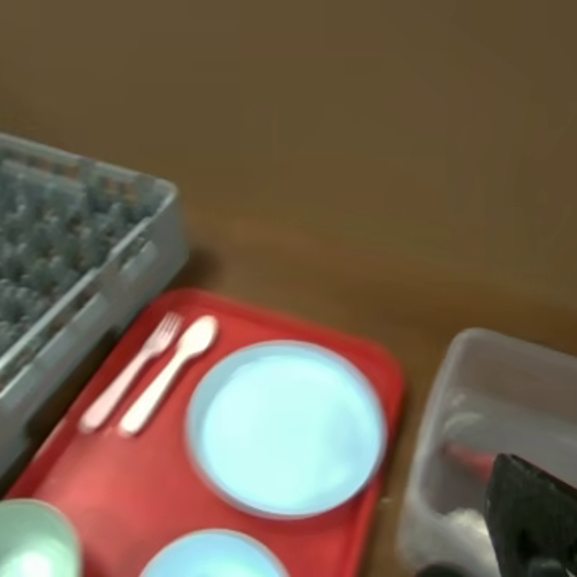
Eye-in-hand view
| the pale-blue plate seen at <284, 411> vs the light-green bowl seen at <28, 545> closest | The light-green bowl. |
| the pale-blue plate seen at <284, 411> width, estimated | 18.3 cm. |
